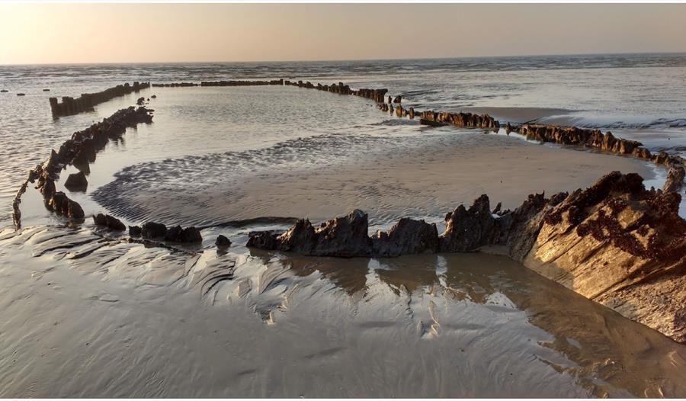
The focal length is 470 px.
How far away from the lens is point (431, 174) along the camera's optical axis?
45.5 ft

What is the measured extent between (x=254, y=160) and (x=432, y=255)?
968 cm

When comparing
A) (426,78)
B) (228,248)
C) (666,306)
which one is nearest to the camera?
(666,306)

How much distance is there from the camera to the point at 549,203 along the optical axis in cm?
805

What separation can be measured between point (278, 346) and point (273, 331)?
0.37 metres

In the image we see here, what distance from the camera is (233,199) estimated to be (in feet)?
38.7

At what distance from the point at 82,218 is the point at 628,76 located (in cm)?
6719

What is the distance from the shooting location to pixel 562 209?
7406 millimetres

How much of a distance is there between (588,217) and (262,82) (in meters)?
64.2

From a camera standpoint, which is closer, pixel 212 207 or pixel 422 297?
pixel 422 297

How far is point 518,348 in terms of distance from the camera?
216 inches

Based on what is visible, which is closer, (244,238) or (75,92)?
(244,238)

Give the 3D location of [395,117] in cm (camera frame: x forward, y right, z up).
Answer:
(2966, 326, 517)

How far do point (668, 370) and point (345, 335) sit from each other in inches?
138

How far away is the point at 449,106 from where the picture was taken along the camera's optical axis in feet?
117

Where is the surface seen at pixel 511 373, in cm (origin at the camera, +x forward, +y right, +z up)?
(506, 180, -185)

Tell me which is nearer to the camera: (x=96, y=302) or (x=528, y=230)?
(x=96, y=302)

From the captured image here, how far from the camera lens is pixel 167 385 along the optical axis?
492cm

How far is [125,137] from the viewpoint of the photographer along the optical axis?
22406 millimetres

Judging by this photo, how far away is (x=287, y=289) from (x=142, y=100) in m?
38.7

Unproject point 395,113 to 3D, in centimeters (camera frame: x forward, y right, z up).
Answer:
(3147, 352, 574)

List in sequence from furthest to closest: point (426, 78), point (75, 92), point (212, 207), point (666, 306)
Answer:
1. point (426, 78)
2. point (75, 92)
3. point (212, 207)
4. point (666, 306)

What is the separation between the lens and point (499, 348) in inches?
217
